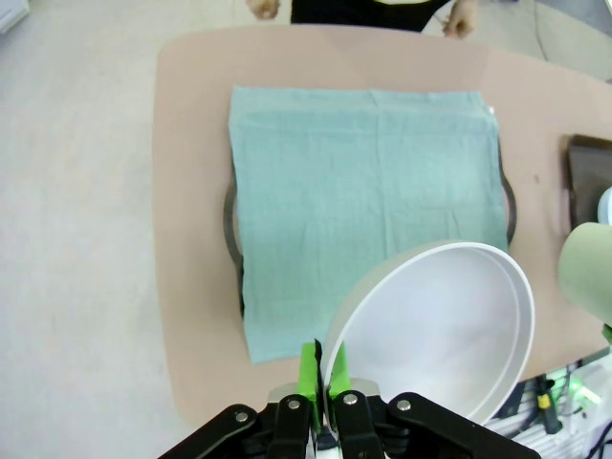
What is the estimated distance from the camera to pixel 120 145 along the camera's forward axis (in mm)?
1092

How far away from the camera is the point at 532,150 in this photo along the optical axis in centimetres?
55.7

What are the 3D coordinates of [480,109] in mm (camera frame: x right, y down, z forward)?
(317, -225, 529)

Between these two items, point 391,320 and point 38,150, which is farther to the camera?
point 38,150

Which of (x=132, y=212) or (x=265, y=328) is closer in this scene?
(x=265, y=328)

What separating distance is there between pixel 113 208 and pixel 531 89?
1266mm

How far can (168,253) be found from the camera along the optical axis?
0.43m

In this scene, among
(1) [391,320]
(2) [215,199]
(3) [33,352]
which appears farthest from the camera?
(3) [33,352]

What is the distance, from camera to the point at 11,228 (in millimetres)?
1001

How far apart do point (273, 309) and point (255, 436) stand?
14.23 inches

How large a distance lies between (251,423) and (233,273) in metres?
0.37

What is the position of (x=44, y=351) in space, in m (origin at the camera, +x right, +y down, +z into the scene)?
(-0.988, 0.442, 1.028)

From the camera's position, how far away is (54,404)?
40.53 inches

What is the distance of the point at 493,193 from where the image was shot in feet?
1.75

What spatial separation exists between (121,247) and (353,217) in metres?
0.94

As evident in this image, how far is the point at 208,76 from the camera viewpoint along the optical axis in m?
0.44

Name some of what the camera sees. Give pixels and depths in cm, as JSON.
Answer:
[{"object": "mat", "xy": [363, 201], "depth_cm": 47.1}, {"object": "white bowl", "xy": [441, 324], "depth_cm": 17.1}]

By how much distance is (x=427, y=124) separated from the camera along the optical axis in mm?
491
